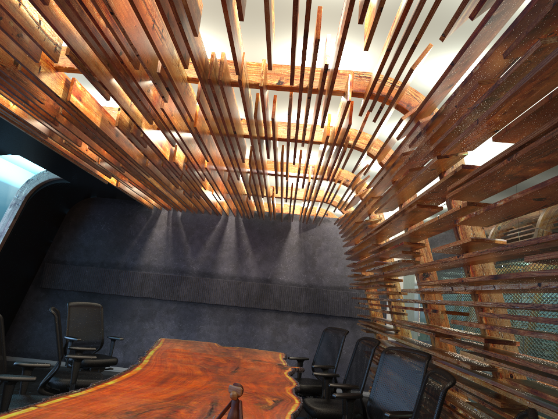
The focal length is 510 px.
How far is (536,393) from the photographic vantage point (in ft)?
8.43

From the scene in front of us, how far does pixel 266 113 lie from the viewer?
13.3ft

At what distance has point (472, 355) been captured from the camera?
334cm

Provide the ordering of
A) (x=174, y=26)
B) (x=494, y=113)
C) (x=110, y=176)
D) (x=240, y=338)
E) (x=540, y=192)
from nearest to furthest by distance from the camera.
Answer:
(x=540, y=192) < (x=494, y=113) < (x=174, y=26) < (x=110, y=176) < (x=240, y=338)

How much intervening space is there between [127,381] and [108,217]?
6332 millimetres

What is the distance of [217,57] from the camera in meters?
4.47

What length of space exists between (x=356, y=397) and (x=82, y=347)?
314 centimetres

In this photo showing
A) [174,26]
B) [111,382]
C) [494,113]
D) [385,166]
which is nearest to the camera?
[494,113]

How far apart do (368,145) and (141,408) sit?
264cm

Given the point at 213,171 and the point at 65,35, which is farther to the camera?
the point at 213,171

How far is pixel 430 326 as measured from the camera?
4.20 m

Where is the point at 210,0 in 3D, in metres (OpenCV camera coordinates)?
(-0.50, -1.51, 3.55)

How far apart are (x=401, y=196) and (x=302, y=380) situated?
10.3 ft

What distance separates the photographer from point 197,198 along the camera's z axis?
8.32m

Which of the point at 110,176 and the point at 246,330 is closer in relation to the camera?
the point at 110,176

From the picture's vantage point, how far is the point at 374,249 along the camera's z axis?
587 centimetres

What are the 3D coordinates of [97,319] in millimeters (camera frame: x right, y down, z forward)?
(-2532, 1504, 7417)

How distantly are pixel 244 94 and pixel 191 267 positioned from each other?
6.72 meters

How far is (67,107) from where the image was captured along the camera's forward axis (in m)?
4.35

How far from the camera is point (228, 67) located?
361cm

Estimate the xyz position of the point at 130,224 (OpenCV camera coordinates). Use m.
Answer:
(-2.87, 0.28, 10.03)

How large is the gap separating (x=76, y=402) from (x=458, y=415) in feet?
8.65
